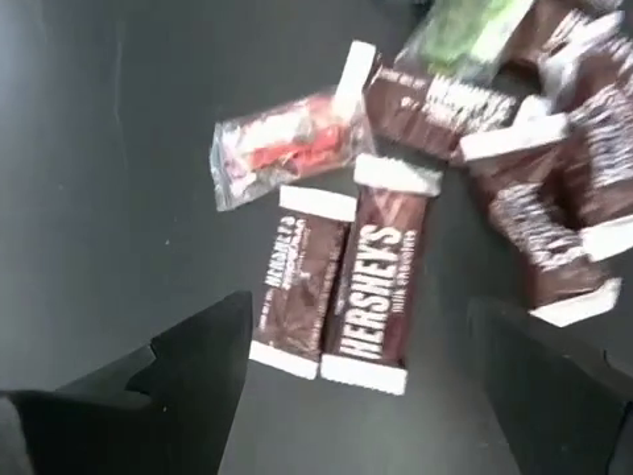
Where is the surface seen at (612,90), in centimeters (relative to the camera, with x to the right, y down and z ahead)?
(10.2, -5.1, 14.5)

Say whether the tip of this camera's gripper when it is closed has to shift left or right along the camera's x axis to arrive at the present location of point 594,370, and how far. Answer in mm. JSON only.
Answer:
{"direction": "right", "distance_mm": 32}

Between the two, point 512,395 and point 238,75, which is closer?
point 512,395

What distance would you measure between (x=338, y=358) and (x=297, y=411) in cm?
3.0

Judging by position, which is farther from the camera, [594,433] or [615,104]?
[615,104]

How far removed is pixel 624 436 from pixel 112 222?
0.211 metres

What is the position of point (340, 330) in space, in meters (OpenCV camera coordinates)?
(0.010, 0.037, 0.169)

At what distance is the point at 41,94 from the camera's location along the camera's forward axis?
0.226 meters

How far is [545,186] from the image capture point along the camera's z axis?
0.145 meters

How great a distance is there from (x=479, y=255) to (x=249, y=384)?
11.0cm

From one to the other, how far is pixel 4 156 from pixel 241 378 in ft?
0.714

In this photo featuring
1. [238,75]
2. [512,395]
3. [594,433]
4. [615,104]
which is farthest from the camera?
[238,75]

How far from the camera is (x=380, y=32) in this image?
17.5 centimetres

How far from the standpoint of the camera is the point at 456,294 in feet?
0.534

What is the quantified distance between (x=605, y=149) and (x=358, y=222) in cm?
8.9

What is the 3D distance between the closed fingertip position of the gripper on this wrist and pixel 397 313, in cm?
5.7

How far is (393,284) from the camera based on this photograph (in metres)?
0.162

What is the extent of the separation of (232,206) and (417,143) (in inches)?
3.28

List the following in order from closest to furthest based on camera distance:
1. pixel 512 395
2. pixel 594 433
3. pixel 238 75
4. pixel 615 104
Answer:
1. pixel 594 433
2. pixel 512 395
3. pixel 615 104
4. pixel 238 75

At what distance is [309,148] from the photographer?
17.4cm

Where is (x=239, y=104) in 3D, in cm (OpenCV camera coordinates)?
(-3.5, -5.9, 19.2)

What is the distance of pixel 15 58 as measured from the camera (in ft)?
0.762

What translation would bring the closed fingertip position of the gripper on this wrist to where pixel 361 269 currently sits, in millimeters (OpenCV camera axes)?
(6, -8, 56)

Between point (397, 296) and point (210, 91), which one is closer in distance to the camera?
point (397, 296)

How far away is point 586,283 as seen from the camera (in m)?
0.144

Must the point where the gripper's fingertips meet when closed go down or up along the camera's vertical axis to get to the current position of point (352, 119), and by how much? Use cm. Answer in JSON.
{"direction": "up", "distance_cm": 6.6}

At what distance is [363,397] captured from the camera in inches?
6.74
